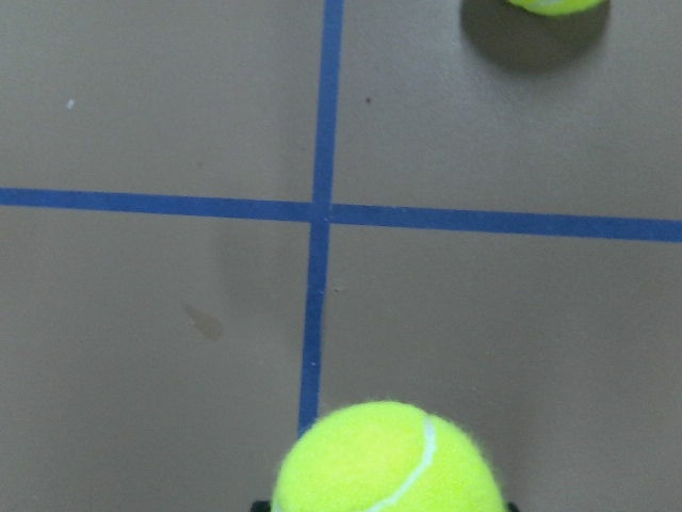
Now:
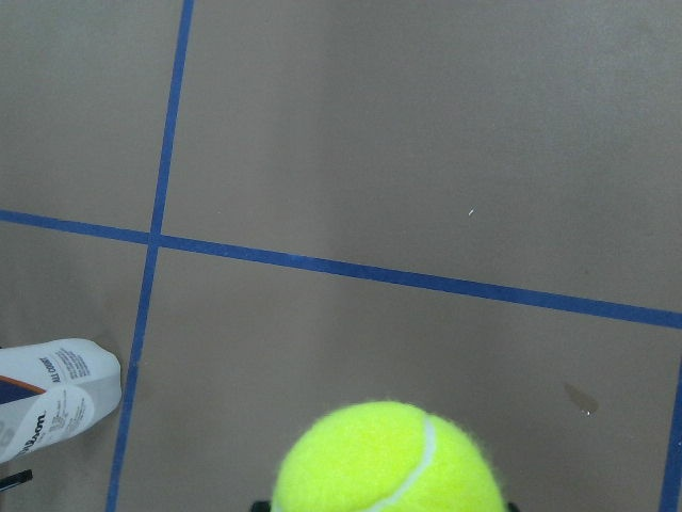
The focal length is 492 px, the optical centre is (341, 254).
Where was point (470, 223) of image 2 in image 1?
[74, 120]
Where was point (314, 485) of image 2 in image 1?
moved
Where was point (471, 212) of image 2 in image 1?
[74, 106]
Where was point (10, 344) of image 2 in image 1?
out of view
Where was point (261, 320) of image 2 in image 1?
out of view
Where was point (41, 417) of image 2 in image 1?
out of view
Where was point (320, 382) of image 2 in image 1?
out of view
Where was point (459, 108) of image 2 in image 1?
out of view
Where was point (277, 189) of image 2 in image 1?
out of view
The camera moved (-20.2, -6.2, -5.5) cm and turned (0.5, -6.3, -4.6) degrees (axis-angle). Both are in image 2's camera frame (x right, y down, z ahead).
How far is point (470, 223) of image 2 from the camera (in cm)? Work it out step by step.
In image 1: (74, 120)
Lens distortion: small
Without the rotation = (74, 120) rotated by (-0.5, 6.3, 4.6) degrees = (151, 113)
Shift in x = 151 − 470 = -319 px
Pixels from centre = 151 − 341 = -190 px
Depth = (focal length × move right − pixels from centre × move ahead) / shift = (492 × (-20.2) − (-190) × (-5.5)) / (-319) = (-9938.4 − 1045) / (-319) = -10983.4 / (-319) = 34.4 cm
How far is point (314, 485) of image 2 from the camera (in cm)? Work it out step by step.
In image 1: it moved, so can't triangulate
Depth by eye ≈ 13.1 cm
